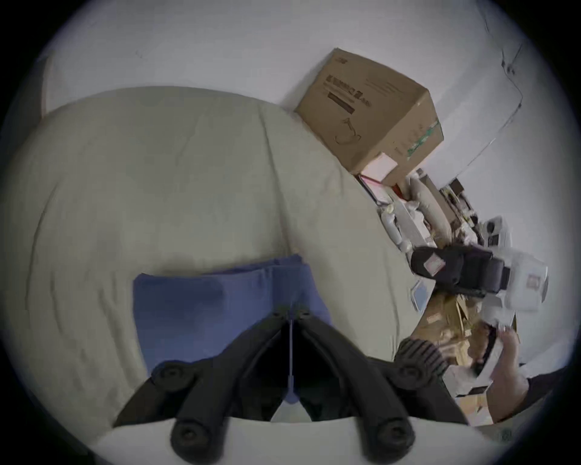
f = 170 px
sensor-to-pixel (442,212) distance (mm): 877
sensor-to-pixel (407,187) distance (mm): 1011
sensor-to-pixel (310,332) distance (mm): 72
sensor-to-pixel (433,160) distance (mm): 1739
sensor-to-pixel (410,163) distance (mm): 758
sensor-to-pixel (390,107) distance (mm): 470
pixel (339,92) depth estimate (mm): 631
